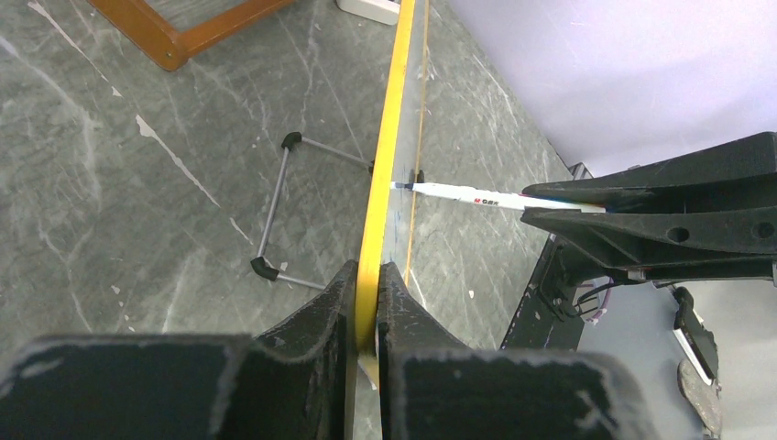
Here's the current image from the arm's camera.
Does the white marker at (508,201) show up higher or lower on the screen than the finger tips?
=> The white marker at (508,201) is higher in the 2D image.
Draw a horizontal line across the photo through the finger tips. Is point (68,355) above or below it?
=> In the photo, point (68,355) is below the finger tips.
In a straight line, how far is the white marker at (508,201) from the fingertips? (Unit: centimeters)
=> The white marker at (508,201) is 12.3 centimetres away.
